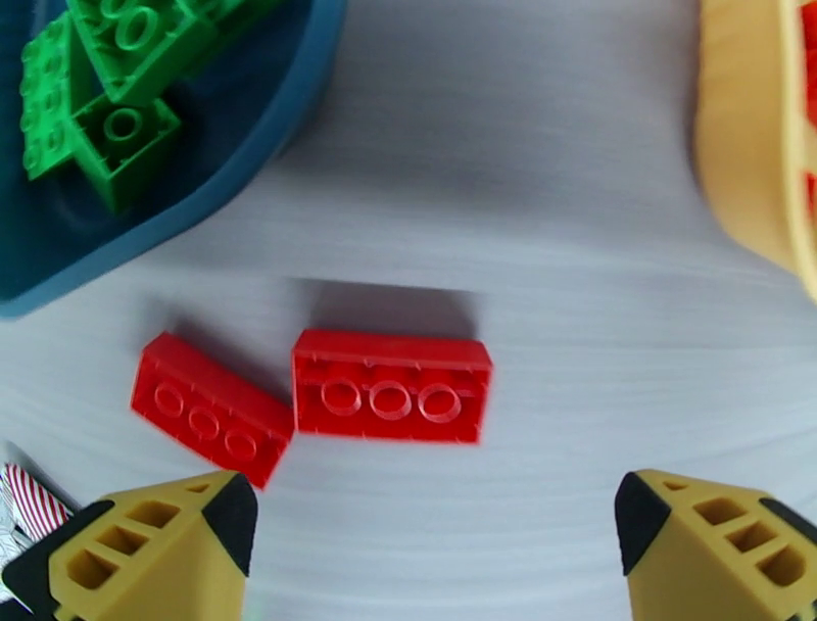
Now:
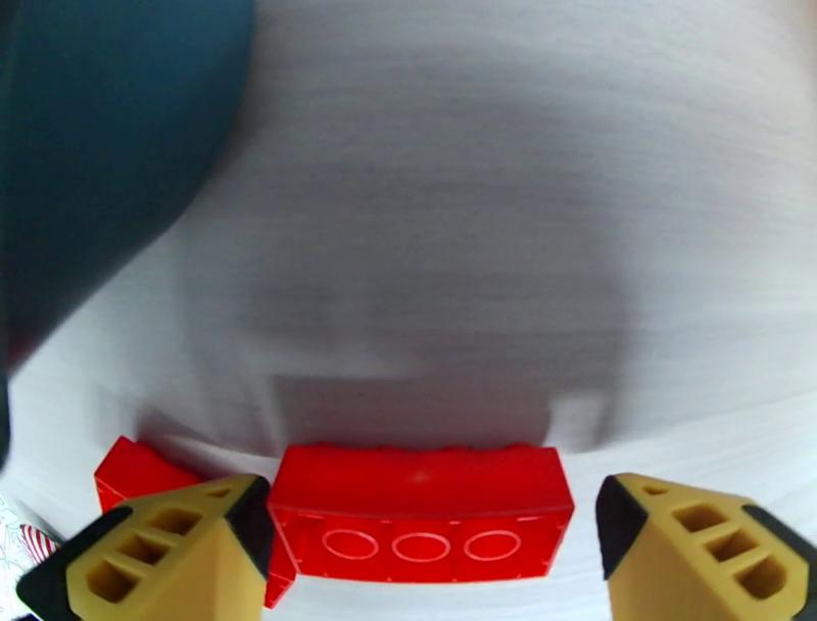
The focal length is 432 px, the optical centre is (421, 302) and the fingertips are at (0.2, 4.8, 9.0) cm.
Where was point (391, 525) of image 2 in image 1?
[372, 369]
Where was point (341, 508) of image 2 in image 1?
[341, 350]
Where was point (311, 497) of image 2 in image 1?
[321, 344]
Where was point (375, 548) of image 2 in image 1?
[357, 402]
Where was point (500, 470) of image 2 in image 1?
[443, 347]
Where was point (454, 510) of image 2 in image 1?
[414, 358]
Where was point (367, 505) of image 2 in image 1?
[357, 351]
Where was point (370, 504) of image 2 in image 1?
[359, 350]
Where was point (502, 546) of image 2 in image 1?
[446, 407]
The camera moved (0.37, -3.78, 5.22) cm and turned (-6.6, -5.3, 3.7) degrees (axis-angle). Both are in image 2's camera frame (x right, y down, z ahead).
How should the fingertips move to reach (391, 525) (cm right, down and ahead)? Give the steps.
Same point in image 1: (372, 369)
Lens distortion: too large to triangulate
Estimated depth ≈ 8.0 cm
Right of the camera ≈ -0.6 cm
Down from the camera ≈ 4.6 cm
Offset = (right, down, depth) - fingertips = (-0.6, 4.6, 8.0) - (0.2, 4.8, 9.0) = (-0.8, -0.2, -1.0) cm
Between the fingers? yes
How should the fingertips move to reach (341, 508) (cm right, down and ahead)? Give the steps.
Same point in image 1: (341, 350)
Lens distortion: too large to triangulate
Estimated depth ≈ 7.5 cm
Right of the camera ≈ -1.6 cm
Down from the camera ≈ 4.0 cm
Offset = (right, down, depth) - fingertips = (-1.6, 4.0, 7.5) - (0.2, 4.8, 9.0) = (-1.8, -0.8, -1.5) cm
Between the fingers? maybe
